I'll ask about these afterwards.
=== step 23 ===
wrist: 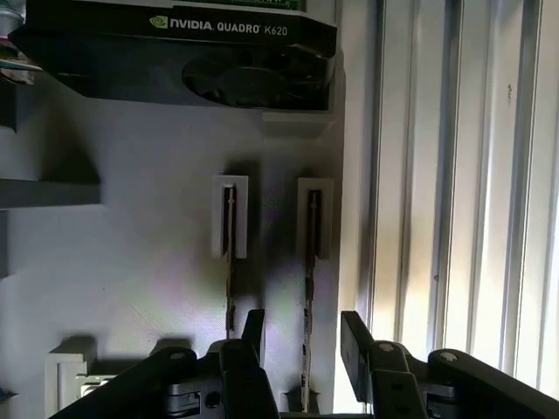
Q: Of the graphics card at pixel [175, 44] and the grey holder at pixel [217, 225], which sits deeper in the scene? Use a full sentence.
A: Out of the graphics card at pixel [175, 44] and the grey holder at pixel [217, 225], the one further from the camera is the grey holder.
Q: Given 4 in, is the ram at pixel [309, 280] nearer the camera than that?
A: No.
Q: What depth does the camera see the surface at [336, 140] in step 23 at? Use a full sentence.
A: The surface at [336, 140] in step 23 appears at a camera distance of 6.6 in.
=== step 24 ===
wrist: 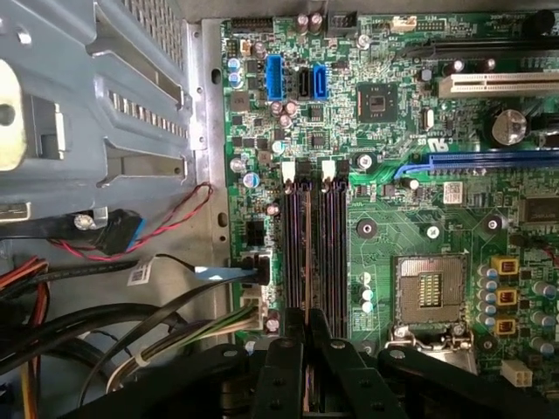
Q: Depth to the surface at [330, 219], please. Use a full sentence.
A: Seen from the camera, the surface at [330, 219] lies at a depth of 7.7 in.
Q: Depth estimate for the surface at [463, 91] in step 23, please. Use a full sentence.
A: The camera's distance to the surface at [463, 91] in step 23 comes out to 6.8 in.
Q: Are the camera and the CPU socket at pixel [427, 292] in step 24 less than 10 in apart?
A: Yes.
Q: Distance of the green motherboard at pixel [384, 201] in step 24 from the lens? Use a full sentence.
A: The green motherboard at pixel [384, 201] in step 24 lies at roughly 7.9 in from the camera.
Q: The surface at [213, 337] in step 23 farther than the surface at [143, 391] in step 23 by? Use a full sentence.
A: Depth-wise, the surface at [213, 337] in step 23 exceeds the surface at [143, 391] in step 23 by 3.2 in.
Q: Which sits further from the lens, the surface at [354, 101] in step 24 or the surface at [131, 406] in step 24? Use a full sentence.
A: Given the surface at [131, 406] in step 24 and the surface at [354, 101] in step 24, the farther one from the lens is the surface at [354, 101] in step 24.
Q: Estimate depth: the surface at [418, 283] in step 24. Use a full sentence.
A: The distance between the lens and the surface at [418, 283] in step 24 is 8.0 in.
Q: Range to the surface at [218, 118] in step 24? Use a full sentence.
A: The camera sees the surface at [218, 118] in step 24 at a depth of 8.0 in.
